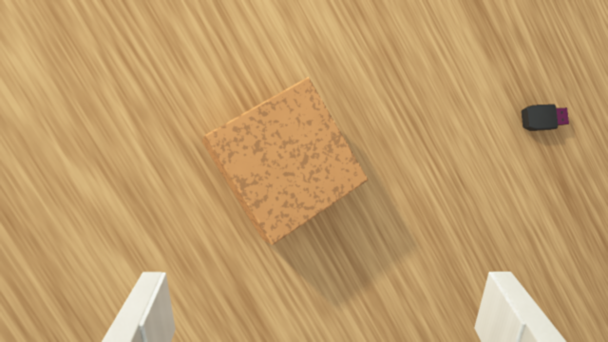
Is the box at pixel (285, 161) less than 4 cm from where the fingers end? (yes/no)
No.
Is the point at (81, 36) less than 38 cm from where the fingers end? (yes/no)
Yes.
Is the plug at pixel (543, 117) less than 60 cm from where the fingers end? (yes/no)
Yes.
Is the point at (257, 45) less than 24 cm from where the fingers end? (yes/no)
Yes.
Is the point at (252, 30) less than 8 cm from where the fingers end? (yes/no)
No.
